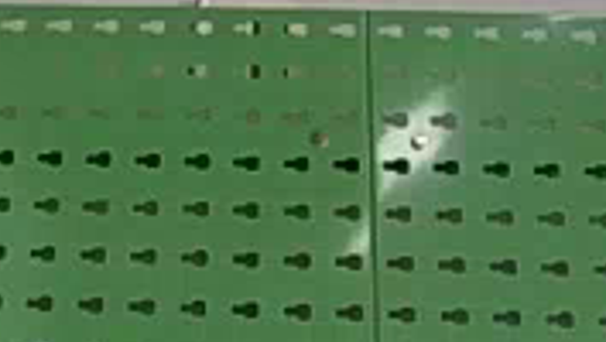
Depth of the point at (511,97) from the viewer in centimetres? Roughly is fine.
About 76 centimeters from the camera.
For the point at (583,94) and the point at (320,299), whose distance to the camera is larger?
The farther one is the point at (583,94).
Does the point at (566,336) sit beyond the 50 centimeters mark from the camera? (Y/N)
Y.
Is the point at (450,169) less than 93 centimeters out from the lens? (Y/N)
Y.
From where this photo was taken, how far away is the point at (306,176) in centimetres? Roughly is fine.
About 70 centimeters from the camera.
